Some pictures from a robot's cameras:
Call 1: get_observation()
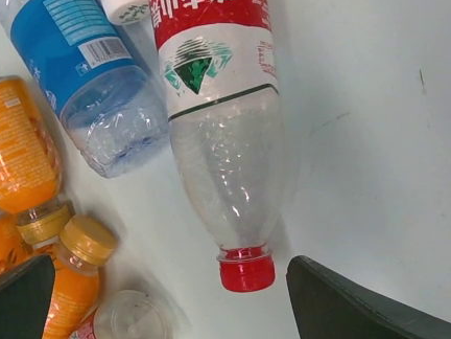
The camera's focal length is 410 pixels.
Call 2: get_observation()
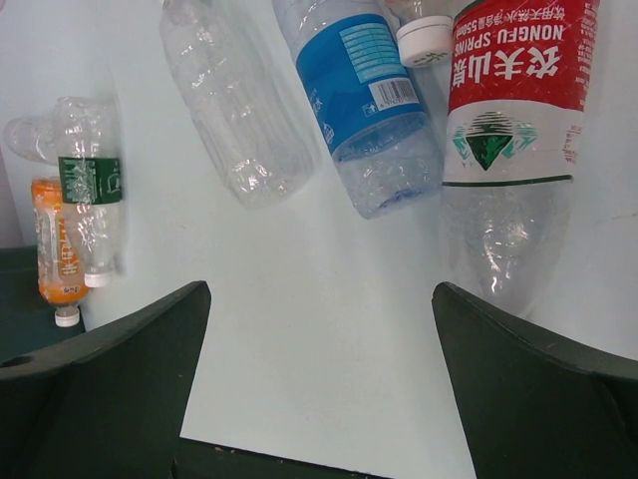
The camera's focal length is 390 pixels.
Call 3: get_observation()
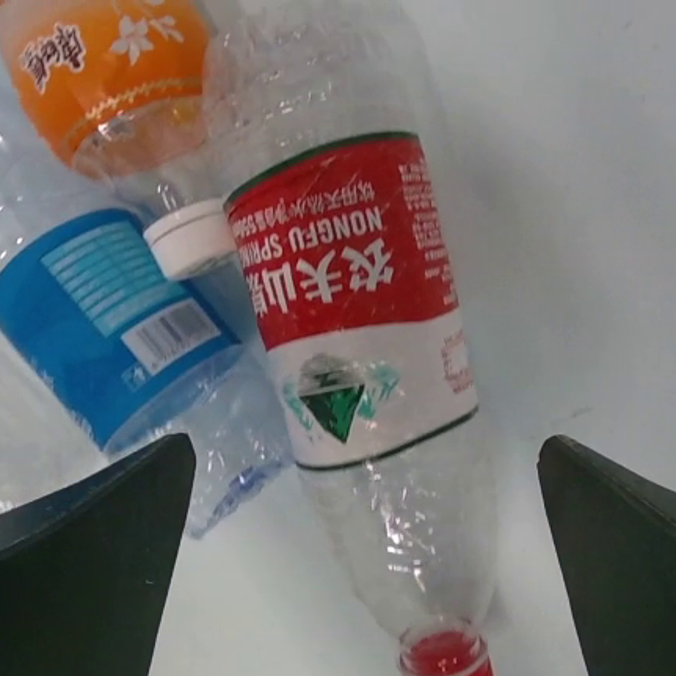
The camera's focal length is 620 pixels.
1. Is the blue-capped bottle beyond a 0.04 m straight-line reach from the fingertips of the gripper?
Yes.
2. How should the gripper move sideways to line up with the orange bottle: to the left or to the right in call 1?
Left.
